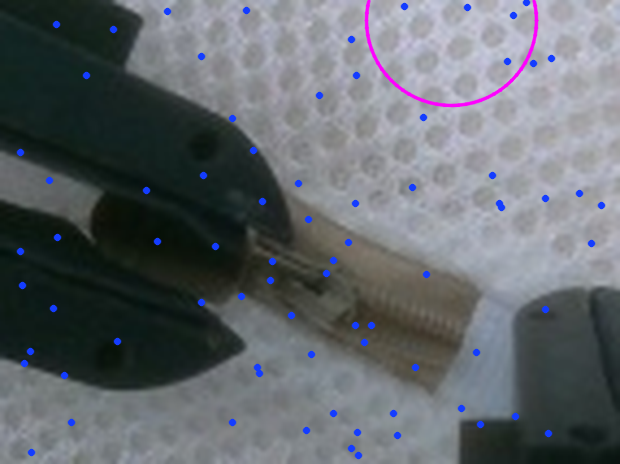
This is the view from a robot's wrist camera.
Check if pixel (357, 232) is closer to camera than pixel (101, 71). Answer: No.
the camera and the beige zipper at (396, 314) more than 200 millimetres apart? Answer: No.
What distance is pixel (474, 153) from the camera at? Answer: Approximately 111 millimetres.
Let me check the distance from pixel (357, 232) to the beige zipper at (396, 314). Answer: Approximately 12 millimetres.
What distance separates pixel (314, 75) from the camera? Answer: Approximately 120 millimetres.
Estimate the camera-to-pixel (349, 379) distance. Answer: Approximately 113 millimetres.
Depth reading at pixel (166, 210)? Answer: Approximately 93 millimetres.
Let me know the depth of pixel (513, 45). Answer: Approximately 111 millimetres.
